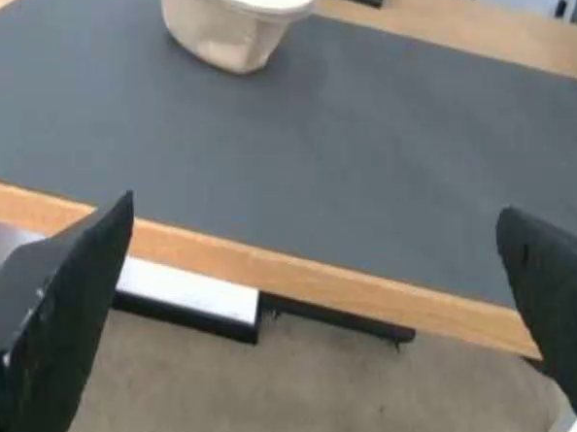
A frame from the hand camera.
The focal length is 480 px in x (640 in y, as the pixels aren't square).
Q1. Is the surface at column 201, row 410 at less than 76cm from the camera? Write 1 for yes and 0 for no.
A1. 0

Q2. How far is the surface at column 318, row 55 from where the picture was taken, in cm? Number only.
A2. 52

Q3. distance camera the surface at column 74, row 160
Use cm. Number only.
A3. 32

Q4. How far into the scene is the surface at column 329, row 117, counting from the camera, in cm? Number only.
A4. 43

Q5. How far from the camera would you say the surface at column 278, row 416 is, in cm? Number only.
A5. 112

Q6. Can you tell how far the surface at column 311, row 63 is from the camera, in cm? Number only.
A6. 50

